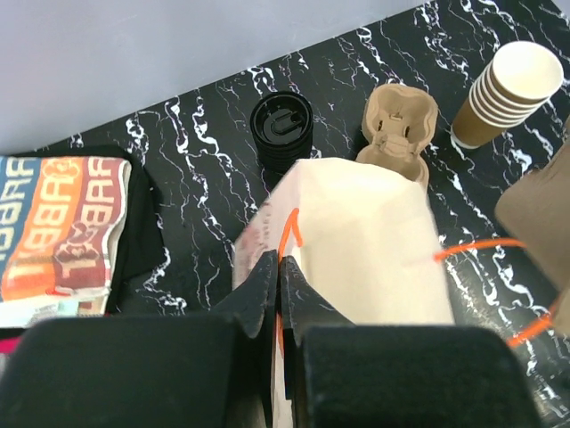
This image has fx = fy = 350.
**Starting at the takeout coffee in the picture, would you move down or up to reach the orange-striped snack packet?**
Down

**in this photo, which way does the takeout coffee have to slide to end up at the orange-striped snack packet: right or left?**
Left

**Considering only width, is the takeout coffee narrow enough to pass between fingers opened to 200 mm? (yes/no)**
Yes

